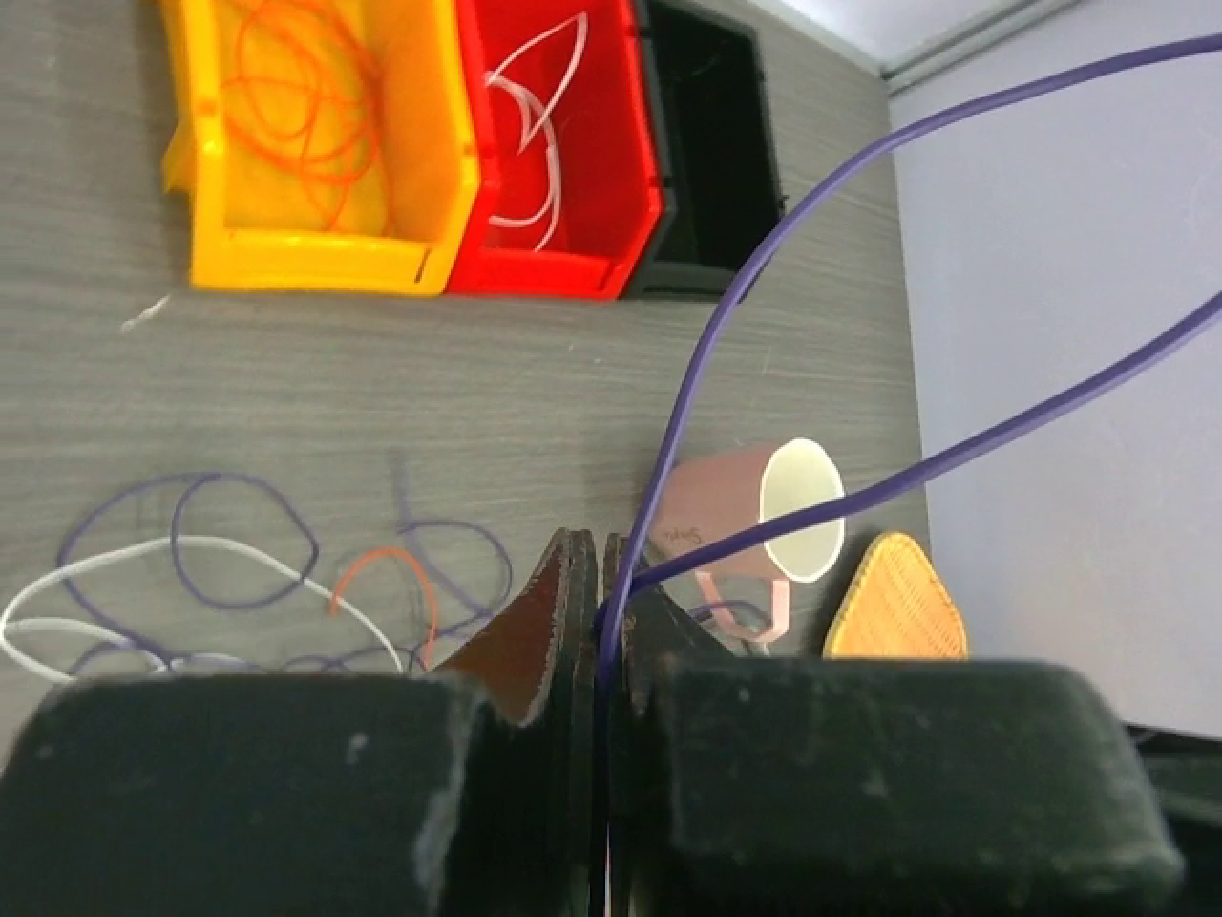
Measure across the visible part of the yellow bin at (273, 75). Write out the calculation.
Real span ~ 12.9 cm
Edge pixels: (170, 147), (474, 147)
Span in the image = 474 - 170 = 304 px
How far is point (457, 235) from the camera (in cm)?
37.1
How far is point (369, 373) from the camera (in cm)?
39.4
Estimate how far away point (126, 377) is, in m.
0.32
